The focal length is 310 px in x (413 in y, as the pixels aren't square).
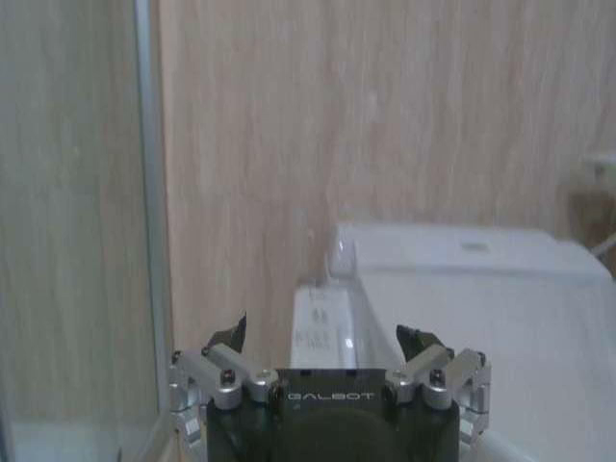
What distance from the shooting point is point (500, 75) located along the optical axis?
0.65 metres

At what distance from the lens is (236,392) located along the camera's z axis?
119 millimetres

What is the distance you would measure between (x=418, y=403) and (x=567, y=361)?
356 millimetres

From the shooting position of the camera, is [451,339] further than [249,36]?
No

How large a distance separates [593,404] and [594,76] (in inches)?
23.53

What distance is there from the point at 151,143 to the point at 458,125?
626 millimetres

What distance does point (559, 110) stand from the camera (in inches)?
26.16

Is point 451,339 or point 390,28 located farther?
point 390,28

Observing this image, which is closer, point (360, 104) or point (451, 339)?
point (451, 339)

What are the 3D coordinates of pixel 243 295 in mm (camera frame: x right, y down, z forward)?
(-152, 100, 698)

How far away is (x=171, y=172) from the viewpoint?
64.9 centimetres

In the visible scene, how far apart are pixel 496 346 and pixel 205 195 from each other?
1.841 feet

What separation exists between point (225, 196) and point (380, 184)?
33.4 centimetres

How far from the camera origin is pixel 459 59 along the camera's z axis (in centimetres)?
64.5

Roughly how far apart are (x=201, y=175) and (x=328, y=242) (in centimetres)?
29.1

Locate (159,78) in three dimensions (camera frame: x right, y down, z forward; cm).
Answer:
(-29.4, -22.7, 59.8)

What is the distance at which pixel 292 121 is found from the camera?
0.65m

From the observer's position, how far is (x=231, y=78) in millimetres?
633

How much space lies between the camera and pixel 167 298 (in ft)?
2.18

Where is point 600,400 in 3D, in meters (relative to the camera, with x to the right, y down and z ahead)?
(0.301, 0.129, 0.322)

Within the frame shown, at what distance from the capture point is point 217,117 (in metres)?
0.64
